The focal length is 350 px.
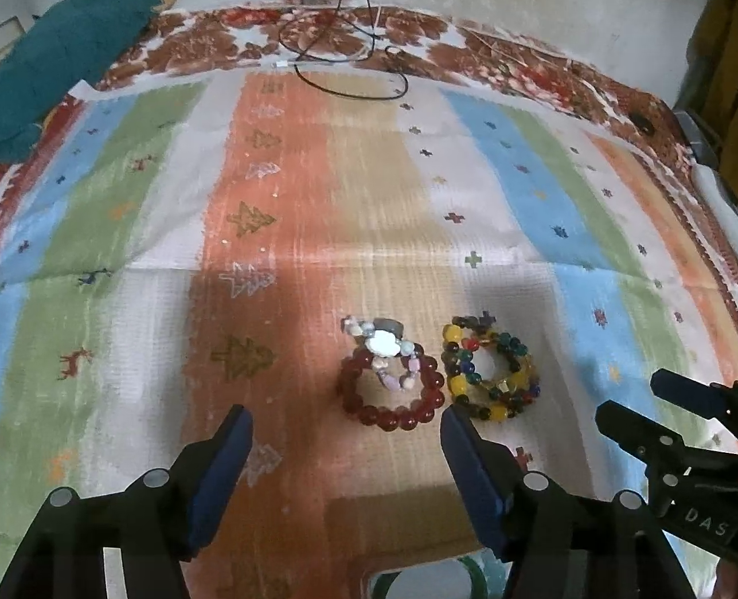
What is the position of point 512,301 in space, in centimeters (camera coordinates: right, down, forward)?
(12.8, 0.0, 29.6)

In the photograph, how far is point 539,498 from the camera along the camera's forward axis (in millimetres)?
66

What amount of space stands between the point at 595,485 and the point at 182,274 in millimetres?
370

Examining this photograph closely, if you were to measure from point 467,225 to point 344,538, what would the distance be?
0.954 feet

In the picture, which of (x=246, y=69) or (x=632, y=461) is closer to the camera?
(x=632, y=461)

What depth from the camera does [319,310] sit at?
259 mm

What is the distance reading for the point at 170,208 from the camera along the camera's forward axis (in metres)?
0.29

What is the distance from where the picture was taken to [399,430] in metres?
0.22

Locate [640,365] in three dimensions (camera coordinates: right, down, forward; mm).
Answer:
(292, 64, 289)

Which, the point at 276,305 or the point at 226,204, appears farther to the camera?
the point at 226,204

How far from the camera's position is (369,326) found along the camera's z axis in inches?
10.22

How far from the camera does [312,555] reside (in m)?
0.16

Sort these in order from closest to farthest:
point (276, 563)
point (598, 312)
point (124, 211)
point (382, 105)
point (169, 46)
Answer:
1. point (276, 563)
2. point (124, 211)
3. point (598, 312)
4. point (382, 105)
5. point (169, 46)

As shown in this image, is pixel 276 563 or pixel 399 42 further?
pixel 399 42

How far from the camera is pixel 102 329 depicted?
0.21 meters

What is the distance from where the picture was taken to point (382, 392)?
233 mm

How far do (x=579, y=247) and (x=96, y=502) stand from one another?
45.3cm

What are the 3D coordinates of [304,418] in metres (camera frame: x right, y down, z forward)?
(-0.040, 0.075, 0.211)

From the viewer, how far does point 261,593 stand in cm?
14.0

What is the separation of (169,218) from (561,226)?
1.396ft

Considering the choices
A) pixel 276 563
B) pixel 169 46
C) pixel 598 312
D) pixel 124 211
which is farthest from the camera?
pixel 169 46

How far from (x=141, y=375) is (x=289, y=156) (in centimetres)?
26.8

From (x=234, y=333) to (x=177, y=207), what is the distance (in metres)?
0.15
